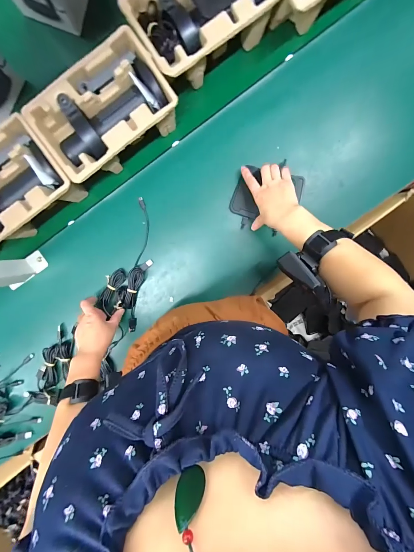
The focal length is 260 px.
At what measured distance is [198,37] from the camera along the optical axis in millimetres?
429

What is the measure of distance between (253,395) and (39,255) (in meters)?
0.552

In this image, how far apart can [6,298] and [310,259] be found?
0.636 meters

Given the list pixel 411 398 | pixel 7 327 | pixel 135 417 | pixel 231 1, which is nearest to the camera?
pixel 411 398

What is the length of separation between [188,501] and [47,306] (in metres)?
0.575

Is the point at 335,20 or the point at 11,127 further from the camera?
the point at 335,20

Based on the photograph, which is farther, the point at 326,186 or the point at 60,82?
the point at 326,186

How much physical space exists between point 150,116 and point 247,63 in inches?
10.35

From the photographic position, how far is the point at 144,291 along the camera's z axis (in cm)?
55.7

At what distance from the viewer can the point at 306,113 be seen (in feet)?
1.728

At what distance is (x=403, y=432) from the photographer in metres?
0.143

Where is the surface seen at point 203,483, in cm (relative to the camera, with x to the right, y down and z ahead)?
(-0.2, 12.9, 16.0)

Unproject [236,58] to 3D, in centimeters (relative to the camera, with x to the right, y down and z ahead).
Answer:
(6.0, -44.3, 52.0)

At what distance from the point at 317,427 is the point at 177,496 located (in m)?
0.095

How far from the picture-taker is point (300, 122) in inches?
20.89

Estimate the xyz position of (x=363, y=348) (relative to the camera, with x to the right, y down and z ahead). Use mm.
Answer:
(120, 56, 196)

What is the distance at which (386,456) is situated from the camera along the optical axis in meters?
0.142

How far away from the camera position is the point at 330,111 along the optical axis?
52.3 centimetres

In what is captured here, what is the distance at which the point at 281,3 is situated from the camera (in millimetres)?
437

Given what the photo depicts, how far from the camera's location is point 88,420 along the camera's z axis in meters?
0.222

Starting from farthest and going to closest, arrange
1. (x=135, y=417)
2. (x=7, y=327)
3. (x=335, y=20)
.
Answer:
1. (x=7, y=327)
2. (x=335, y=20)
3. (x=135, y=417)

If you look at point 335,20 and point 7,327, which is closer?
point 335,20

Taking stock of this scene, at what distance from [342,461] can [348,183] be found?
55.3 cm
